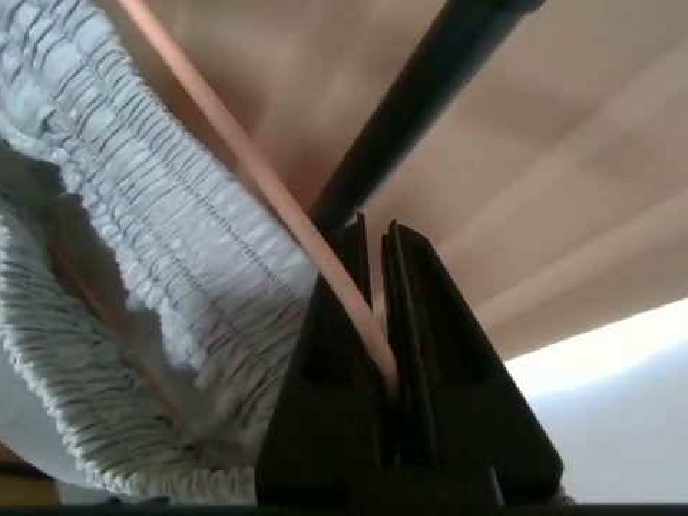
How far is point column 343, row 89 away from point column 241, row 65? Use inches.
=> Approx. 4.8 in.
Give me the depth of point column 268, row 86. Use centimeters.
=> Approx. 56.4 cm.
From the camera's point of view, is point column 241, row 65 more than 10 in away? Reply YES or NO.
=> YES.
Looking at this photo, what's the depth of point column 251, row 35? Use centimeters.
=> Approx. 49.9 cm.
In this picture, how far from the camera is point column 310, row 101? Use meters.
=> Approx. 0.577 m.
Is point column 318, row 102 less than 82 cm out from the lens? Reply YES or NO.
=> YES.
